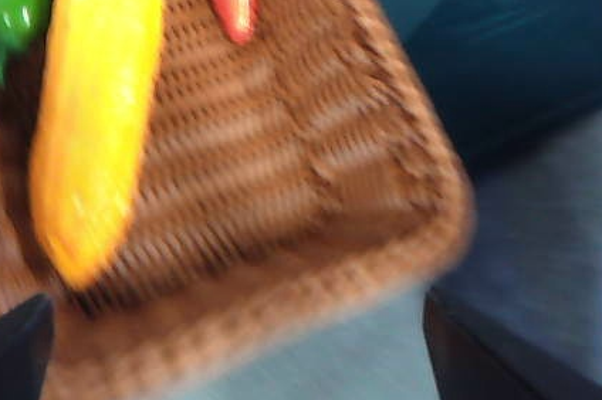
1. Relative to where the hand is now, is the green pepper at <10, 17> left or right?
left
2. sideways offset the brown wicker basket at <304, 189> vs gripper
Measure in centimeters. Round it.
right: 3
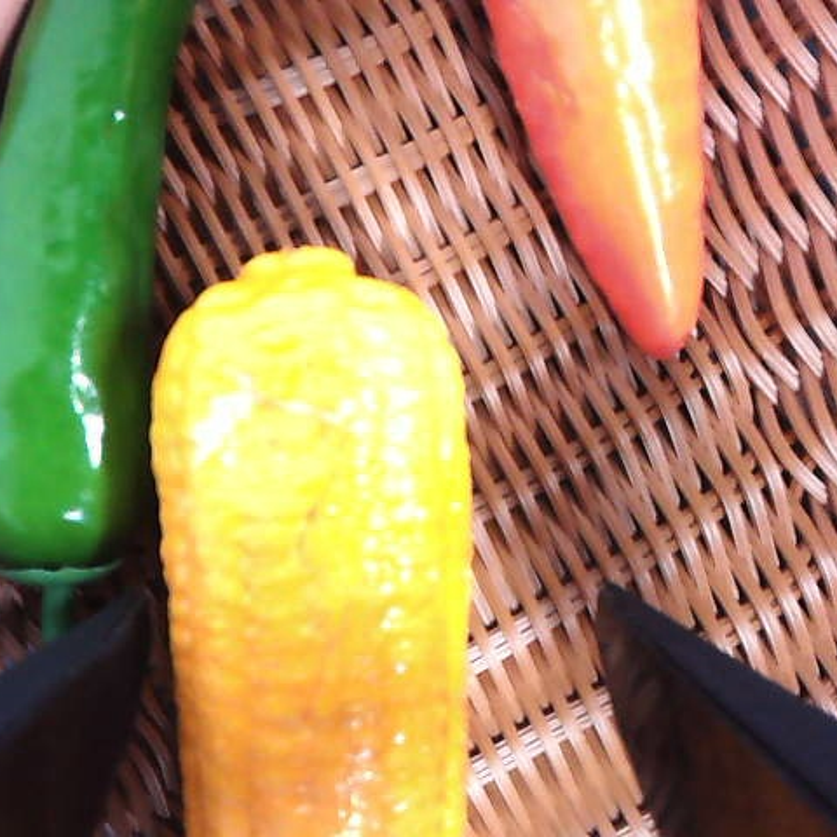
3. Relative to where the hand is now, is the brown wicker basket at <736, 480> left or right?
right
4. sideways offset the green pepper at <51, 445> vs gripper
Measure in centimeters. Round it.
left: 5
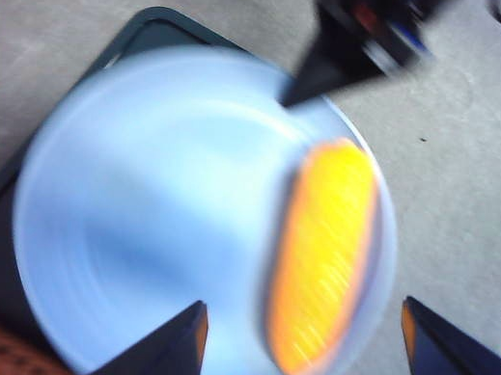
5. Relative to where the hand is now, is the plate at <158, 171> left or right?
left
